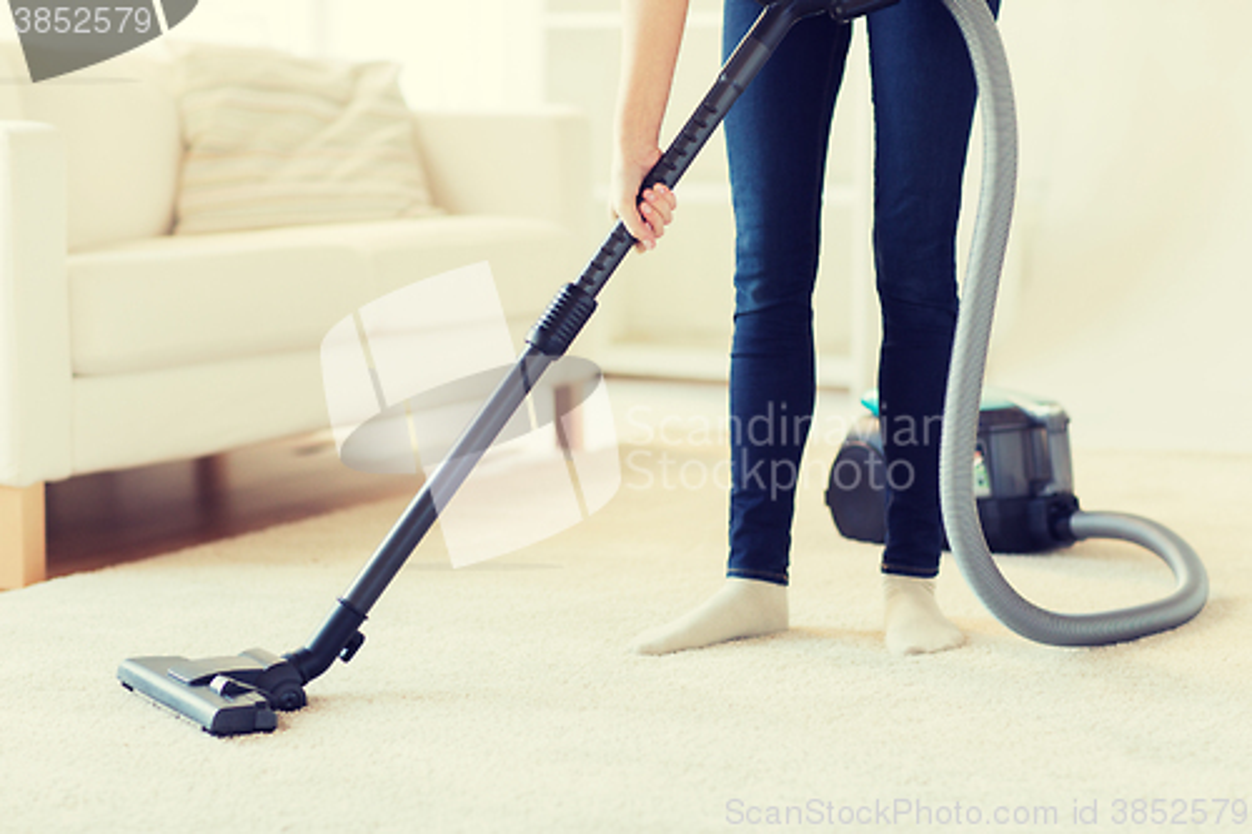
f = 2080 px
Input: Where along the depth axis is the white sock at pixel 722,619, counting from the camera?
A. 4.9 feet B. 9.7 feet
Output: B
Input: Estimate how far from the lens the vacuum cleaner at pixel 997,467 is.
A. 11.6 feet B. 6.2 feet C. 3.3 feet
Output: A
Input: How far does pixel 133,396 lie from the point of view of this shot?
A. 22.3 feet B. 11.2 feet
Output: B
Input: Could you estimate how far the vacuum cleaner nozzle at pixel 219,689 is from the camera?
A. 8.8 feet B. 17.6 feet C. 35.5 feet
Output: A
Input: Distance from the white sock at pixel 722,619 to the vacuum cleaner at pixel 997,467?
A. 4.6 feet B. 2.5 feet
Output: B
